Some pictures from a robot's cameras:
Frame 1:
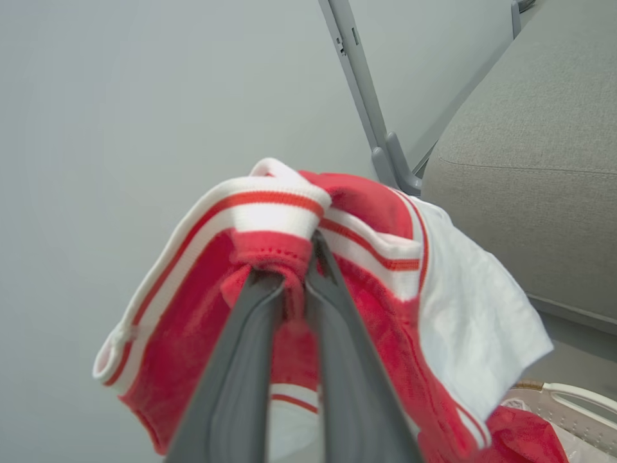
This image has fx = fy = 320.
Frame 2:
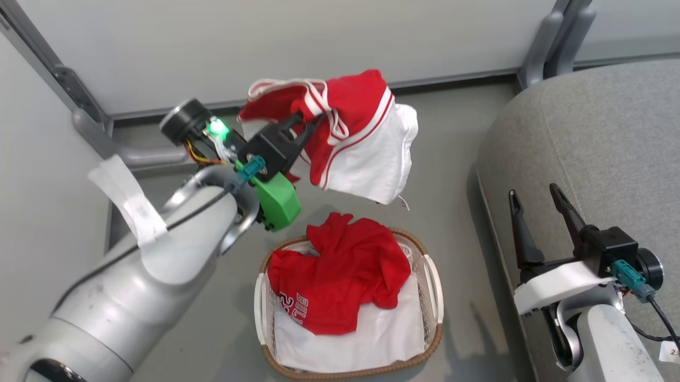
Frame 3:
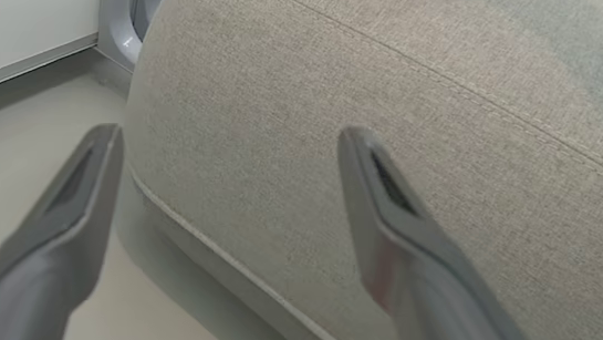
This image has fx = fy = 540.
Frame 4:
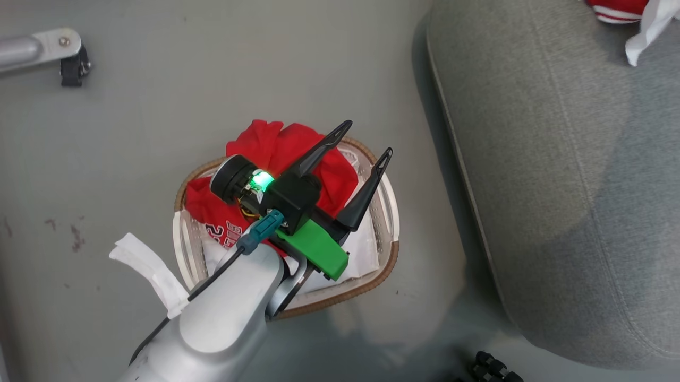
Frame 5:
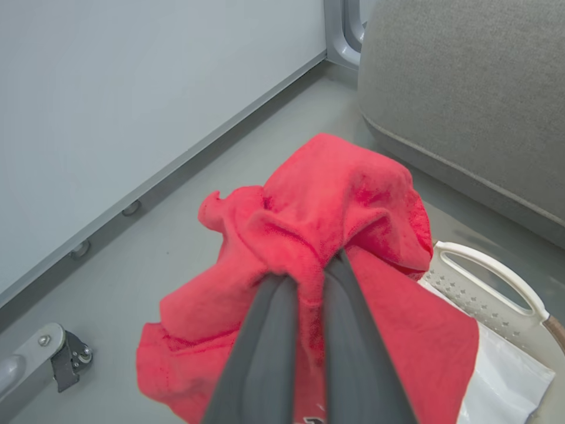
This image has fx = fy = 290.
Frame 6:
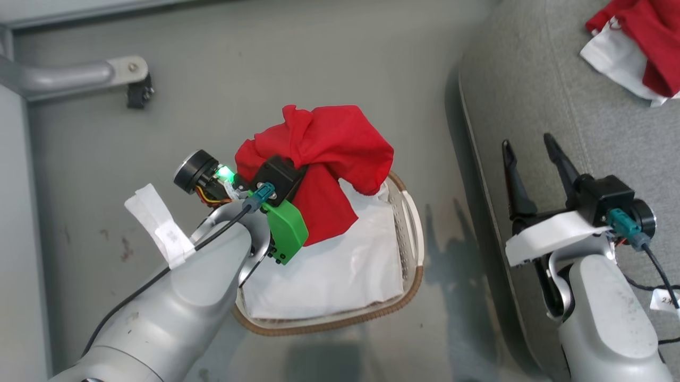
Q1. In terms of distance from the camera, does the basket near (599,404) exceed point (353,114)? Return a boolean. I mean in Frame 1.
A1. False

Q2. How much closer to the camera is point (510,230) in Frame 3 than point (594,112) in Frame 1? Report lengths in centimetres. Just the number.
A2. 6.4

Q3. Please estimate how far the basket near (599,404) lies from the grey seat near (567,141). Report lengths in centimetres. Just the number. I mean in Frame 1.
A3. 29.9

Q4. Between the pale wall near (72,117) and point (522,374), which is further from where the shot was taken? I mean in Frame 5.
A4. pale wall near (72,117)

